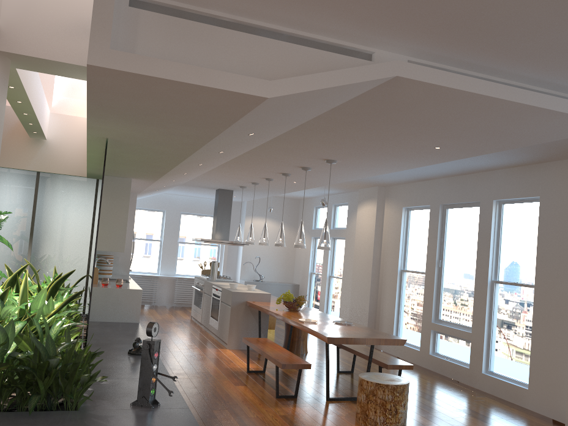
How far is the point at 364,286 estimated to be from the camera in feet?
30.5

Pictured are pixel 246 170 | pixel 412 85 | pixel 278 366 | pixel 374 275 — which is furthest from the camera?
pixel 374 275

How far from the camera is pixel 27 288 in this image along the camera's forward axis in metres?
4.37

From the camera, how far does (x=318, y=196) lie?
1181cm

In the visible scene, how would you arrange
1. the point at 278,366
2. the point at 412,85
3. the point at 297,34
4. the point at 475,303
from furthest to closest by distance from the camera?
the point at 475,303 > the point at 278,366 > the point at 412,85 > the point at 297,34

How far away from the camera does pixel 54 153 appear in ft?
24.4

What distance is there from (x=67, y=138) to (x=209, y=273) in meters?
4.08

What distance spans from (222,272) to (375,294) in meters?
4.65

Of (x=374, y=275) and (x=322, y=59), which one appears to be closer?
(x=322, y=59)

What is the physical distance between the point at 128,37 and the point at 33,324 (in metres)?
2.80

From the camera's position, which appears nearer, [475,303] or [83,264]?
[475,303]

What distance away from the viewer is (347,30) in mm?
2932

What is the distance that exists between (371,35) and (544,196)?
3915 mm

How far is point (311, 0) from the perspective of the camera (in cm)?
263

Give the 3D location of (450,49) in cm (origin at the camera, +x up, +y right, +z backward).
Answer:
(92, 94, -308)

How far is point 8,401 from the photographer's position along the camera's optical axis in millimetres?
3597

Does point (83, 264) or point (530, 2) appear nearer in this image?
point (530, 2)

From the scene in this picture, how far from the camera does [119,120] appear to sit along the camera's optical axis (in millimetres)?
3655

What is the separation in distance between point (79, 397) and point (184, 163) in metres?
2.64

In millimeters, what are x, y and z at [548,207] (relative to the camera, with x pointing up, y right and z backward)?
(63, 2881, -5900)

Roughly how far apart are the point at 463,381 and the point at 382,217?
3.18 m

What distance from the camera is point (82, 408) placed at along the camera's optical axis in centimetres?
350

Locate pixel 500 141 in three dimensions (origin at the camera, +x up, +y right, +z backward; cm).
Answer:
(58, 176, -439)
